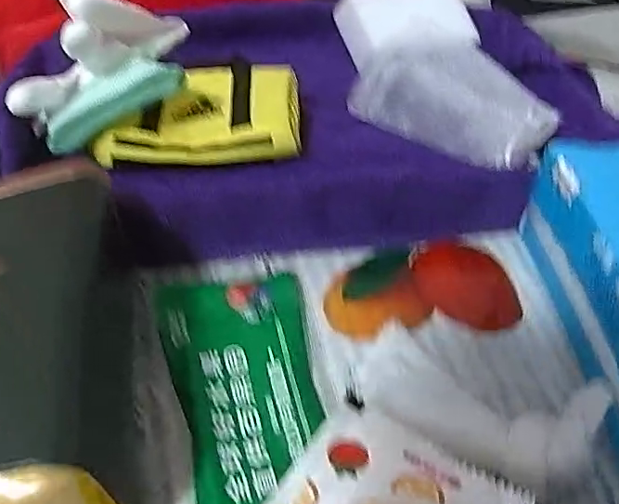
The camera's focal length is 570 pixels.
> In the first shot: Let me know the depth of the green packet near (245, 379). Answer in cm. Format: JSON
{"value_cm": 19.9}
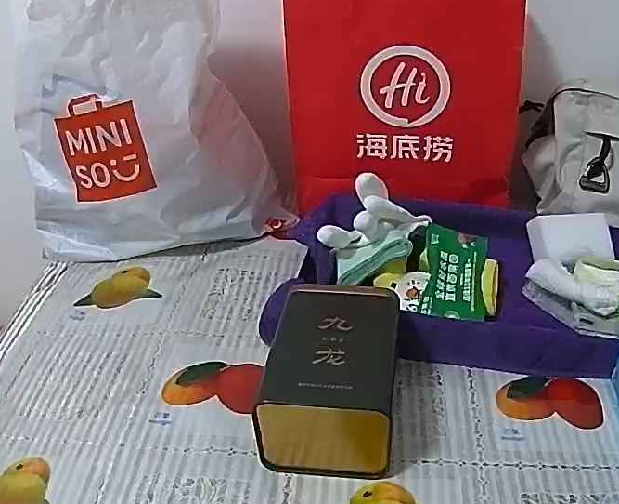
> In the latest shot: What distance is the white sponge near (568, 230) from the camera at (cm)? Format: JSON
{"value_cm": 51.4}
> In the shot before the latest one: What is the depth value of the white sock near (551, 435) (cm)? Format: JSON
{"value_cm": 16.9}
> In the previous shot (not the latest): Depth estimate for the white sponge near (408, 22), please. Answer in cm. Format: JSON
{"value_cm": 33.7}
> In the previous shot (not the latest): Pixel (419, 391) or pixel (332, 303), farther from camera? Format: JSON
{"value": "pixel (332, 303)"}
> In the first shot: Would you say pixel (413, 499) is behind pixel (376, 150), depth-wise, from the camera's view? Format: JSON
{"value": false}
